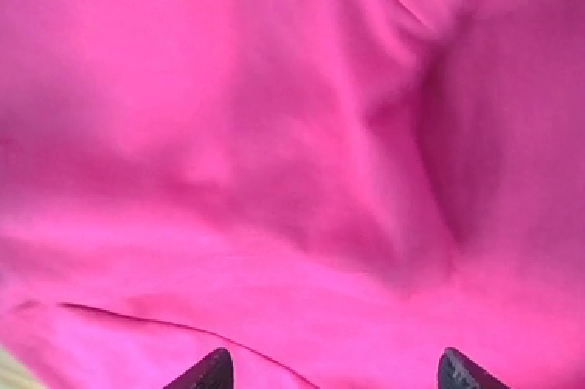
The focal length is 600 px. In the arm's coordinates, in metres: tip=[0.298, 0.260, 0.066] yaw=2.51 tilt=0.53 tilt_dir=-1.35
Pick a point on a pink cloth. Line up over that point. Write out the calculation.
Pink cloth: at (328, 144)
Where the gripper would land: (376, 307)
Error right in the image ~ -0.016 m
Error up in the image ~ 0.044 m
Image right, in the arm's axes = (cos(yaw), sin(yaw)) = (cos(2.51), sin(2.51)) = (-0.807, 0.590)
Image up, in the arm's axes = (-sin(yaw), cos(yaw)) = (-0.590, -0.807)
Move = error right * image right + error up * image up = -0.016 * (-0.807, 0.590) + 0.044 * (-0.590, -0.807) = (-0.013, -0.045) m
New position = tip + move = (0.298, 0.260) + (-0.013, -0.045) = (0.285, 0.215) m
Length of the move = sqrt((-0.013)**2 + (-0.045)**2) = 0.047 m
Already lined up (within 0.02 m)? 0.047 >= 0.02, so no
